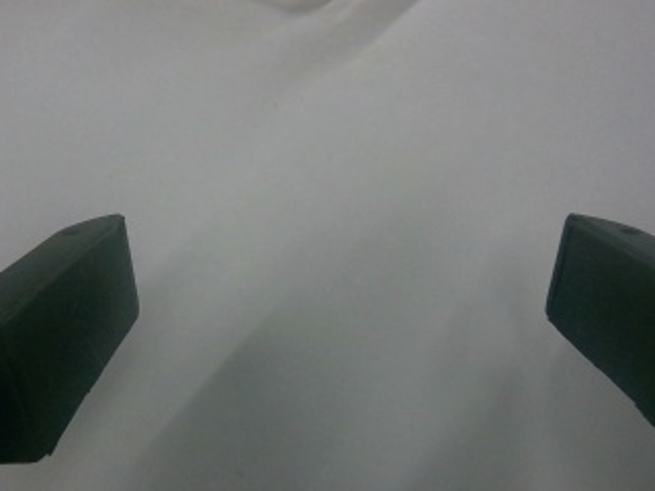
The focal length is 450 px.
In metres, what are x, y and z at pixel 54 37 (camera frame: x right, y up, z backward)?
(-0.131, 0.099, -0.206)

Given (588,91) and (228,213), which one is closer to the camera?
(228,213)

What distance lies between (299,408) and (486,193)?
85 mm

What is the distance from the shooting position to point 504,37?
0.18 metres

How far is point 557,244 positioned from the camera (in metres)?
0.13

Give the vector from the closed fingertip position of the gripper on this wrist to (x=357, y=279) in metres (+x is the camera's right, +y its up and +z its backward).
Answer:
(0.003, -0.008, -0.014)

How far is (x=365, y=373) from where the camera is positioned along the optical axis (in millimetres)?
112

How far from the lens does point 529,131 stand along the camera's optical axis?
0.15m

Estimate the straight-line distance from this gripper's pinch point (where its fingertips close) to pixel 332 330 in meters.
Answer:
0.02

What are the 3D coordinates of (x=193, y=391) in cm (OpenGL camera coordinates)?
(-3.4, -3.7, -11.2)

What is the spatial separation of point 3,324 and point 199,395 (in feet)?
0.20

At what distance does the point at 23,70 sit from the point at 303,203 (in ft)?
0.51

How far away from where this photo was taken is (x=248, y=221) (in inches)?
5.49

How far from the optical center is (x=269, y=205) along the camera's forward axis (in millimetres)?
142

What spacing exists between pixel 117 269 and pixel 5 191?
102 mm

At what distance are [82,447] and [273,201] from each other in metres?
0.09

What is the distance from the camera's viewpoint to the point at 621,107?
157 millimetres

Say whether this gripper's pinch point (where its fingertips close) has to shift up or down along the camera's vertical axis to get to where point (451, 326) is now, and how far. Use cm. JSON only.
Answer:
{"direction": "down", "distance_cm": 1.9}

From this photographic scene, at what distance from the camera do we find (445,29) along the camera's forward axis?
0.19 metres

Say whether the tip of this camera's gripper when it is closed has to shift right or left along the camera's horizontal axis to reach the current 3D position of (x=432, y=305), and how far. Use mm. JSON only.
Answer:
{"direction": "right", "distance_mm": 23}

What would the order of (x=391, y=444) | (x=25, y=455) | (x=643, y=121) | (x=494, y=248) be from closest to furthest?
(x=25, y=455) → (x=391, y=444) → (x=494, y=248) → (x=643, y=121)

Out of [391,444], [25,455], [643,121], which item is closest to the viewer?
[25,455]

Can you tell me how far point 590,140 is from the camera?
0.491 ft

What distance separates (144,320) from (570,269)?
0.347 feet

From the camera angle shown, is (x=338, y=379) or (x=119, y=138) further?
(x=119, y=138)

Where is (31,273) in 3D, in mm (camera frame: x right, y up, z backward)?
(-48, -4, -69)

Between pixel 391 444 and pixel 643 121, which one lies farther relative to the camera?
pixel 643 121
